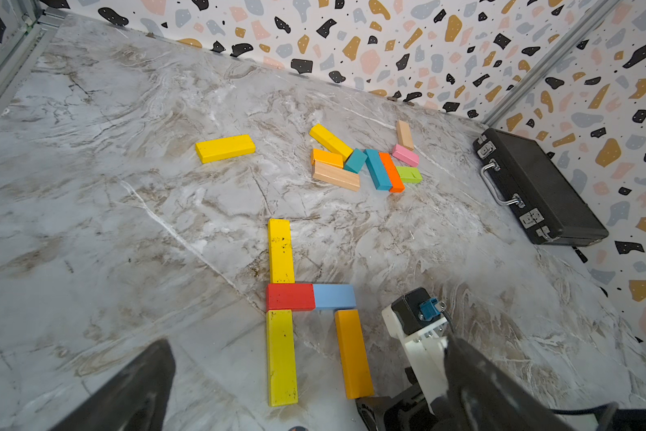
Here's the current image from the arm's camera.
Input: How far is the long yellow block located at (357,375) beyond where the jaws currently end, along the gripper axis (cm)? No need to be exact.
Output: ~13 centimetres
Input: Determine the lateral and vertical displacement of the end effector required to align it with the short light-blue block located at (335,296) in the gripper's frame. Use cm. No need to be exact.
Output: right by 4 centimetres and down by 19 centimetres
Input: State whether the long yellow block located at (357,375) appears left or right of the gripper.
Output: right
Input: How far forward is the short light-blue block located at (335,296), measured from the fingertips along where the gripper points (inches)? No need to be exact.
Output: ~8 inches
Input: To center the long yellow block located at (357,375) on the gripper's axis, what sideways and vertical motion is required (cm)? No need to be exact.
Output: right by 6 centimetres and down by 23 centimetres
